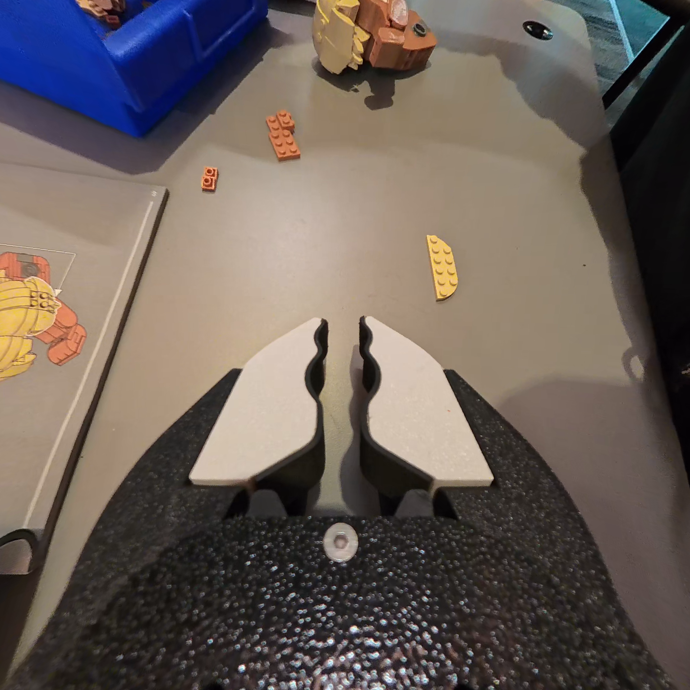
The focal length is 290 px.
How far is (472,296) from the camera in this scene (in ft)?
0.617

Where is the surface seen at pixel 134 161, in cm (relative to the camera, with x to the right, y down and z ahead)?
(-13.5, -11.8, 18.6)

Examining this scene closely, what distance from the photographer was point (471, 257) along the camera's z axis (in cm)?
19.9

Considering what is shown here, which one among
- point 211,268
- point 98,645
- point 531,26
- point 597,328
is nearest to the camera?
point 98,645

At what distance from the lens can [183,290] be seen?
0.531ft

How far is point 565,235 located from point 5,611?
0.362 metres

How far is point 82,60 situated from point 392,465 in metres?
0.237

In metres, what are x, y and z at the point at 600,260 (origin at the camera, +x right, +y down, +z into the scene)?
(0.189, -0.063, 0.214)

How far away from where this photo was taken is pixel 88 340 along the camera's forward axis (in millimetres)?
142

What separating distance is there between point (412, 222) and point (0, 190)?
9.61 inches

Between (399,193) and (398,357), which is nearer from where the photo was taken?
(398,357)

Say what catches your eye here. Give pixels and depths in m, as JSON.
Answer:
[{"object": "table", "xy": [373, 224], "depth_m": 0.197}]

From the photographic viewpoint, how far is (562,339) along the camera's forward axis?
18.6 cm

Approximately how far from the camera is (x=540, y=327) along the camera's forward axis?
0.187 meters

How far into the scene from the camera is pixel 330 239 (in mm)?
188

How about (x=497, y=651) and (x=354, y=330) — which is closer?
(x=497, y=651)

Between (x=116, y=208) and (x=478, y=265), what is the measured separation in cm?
22.8

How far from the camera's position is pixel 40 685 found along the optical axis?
38 millimetres
